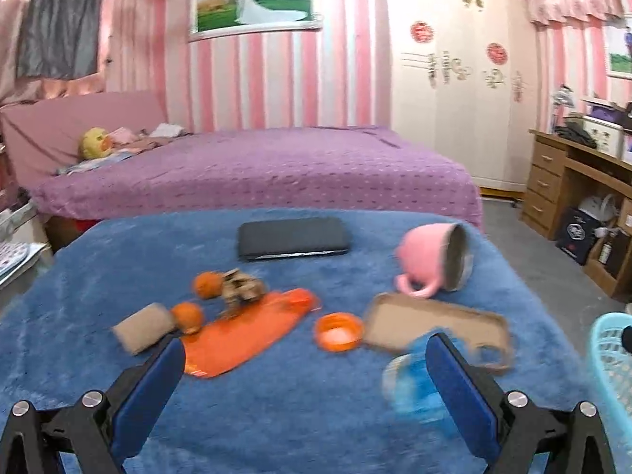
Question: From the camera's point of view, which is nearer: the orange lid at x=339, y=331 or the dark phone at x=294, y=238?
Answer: The orange lid.

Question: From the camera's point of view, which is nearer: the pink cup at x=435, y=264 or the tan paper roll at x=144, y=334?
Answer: The tan paper roll.

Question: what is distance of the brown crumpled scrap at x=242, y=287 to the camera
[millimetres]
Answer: 290 mm.

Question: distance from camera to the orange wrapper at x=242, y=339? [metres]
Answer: 0.263 m.

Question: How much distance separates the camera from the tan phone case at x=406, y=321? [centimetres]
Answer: 27.4 cm.

